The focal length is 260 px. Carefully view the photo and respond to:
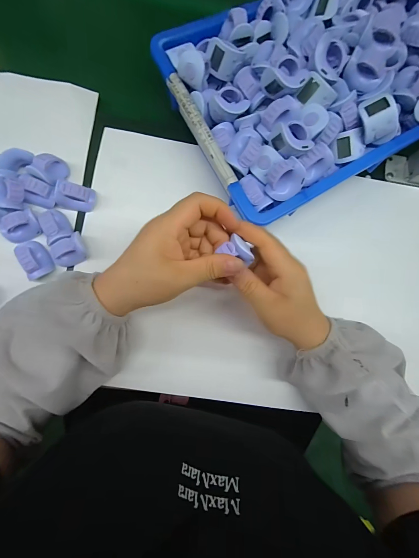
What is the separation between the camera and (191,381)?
1.053 ft

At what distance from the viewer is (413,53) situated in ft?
0.96

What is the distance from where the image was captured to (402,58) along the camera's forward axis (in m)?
0.28

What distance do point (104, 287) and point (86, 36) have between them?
6.412 ft

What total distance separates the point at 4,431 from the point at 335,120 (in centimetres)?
42.9

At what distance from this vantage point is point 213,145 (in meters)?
0.27

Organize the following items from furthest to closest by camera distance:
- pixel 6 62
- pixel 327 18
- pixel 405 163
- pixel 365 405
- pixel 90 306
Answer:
pixel 6 62
pixel 405 163
pixel 327 18
pixel 365 405
pixel 90 306

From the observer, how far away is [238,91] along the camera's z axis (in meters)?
0.28

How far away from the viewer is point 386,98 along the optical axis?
259 mm

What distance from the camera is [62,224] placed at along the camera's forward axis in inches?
11.76

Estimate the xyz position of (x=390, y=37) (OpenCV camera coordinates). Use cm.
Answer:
(18.2, -24.2, 26.2)

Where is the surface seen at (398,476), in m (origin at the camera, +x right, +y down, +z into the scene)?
(0.177, 0.186, 0.246)

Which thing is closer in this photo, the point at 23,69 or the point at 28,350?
the point at 28,350

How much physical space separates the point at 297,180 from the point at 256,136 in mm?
65

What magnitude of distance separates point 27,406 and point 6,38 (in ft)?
5.96

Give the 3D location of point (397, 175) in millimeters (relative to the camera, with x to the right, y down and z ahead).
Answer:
(260, -143, 361)

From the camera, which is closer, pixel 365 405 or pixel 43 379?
pixel 43 379

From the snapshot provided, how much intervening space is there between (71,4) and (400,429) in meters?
2.10

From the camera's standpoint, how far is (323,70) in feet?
0.82

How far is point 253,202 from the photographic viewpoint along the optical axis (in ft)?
0.90

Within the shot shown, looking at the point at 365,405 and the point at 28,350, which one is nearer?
the point at 28,350

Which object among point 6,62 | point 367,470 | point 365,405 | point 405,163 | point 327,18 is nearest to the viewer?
point 365,405
